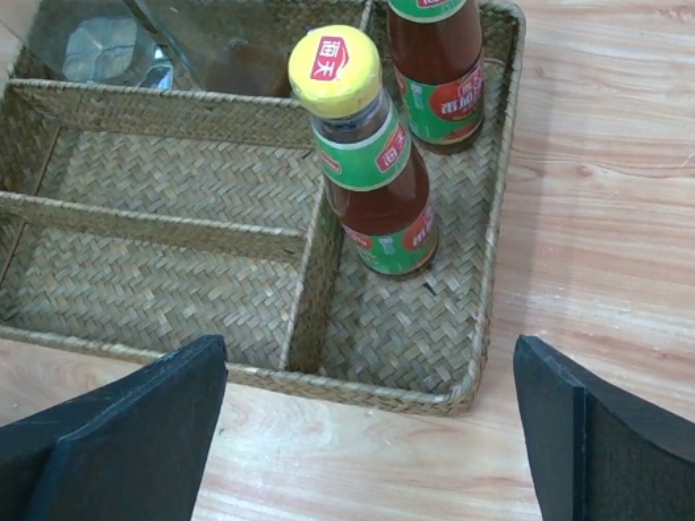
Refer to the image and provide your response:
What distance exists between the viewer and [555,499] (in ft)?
0.355

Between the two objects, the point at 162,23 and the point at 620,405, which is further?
the point at 162,23

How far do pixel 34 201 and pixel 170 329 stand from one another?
11.7 centimetres

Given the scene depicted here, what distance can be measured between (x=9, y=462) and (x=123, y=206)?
39.1 cm

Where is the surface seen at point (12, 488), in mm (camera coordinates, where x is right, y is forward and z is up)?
(-39, 69, -27)

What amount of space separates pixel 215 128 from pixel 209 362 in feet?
1.016

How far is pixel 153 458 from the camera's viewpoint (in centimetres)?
10.7

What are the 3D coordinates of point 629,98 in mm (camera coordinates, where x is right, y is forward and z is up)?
(194, 376, 112)

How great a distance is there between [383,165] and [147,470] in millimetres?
166

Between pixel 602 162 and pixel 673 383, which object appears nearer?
pixel 673 383

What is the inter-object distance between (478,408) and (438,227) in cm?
12.0

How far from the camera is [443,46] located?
289 millimetres

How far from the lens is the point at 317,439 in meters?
0.349

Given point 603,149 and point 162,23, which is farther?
point 603,149

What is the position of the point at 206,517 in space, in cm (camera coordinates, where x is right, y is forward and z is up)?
(-8.6, 34.9, -15.8)

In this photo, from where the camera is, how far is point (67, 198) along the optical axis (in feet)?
1.469

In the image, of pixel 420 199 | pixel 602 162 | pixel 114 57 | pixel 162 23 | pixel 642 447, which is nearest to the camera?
pixel 642 447

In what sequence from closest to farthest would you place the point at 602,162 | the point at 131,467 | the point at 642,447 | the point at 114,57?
the point at 642,447
the point at 131,467
the point at 602,162
the point at 114,57

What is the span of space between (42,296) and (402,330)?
26.4cm

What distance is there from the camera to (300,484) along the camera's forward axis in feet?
1.125

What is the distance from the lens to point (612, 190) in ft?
1.175

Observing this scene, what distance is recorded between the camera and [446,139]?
1.206ft

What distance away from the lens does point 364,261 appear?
351mm
